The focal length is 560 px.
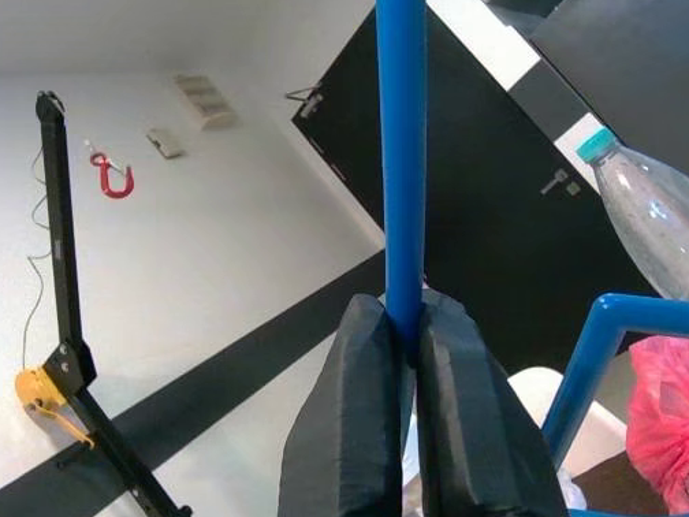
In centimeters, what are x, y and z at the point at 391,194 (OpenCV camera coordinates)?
(0.8, -1.0, 8.8)

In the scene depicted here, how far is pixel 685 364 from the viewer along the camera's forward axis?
288mm

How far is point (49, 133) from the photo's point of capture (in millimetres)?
1322

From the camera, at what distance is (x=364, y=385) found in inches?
2.94

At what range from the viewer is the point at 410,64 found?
0.076 meters

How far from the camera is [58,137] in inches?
52.29

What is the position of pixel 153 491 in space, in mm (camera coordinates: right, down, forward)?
(-485, 594, 1438)

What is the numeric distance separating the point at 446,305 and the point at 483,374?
20 millimetres

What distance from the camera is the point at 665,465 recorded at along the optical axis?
27.5cm

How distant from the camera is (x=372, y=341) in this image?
0.083 meters

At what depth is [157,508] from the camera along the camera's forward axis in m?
1.408

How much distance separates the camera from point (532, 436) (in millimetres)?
69

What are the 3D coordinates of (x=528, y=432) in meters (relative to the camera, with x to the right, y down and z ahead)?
(0.023, 0.022, 0.069)
